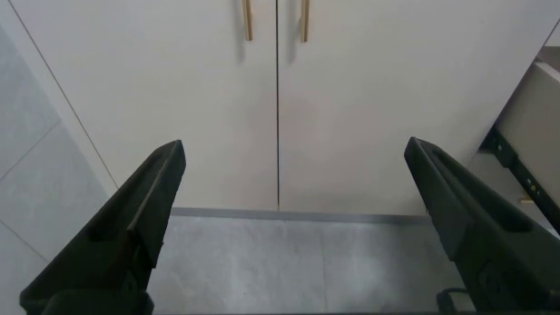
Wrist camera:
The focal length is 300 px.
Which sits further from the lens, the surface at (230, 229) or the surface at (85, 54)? the surface at (230, 229)
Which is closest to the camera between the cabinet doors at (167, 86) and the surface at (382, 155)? the cabinet doors at (167, 86)
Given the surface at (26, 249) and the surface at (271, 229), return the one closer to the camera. the surface at (26, 249)
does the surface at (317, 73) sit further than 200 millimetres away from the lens yes
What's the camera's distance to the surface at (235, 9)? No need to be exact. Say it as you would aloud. four hundred ten millimetres
